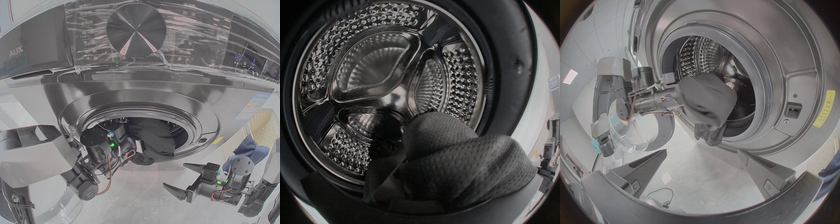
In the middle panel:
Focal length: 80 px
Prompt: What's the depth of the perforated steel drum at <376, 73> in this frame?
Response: Estimated at 214 mm.

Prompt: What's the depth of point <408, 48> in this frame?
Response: Estimated at 225 mm.

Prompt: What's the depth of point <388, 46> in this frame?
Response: Estimated at 198 mm.

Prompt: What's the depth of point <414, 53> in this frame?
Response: Estimated at 235 mm.

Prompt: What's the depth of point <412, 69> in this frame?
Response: Estimated at 247 mm.

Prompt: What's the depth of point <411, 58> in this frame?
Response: Estimated at 236 mm.

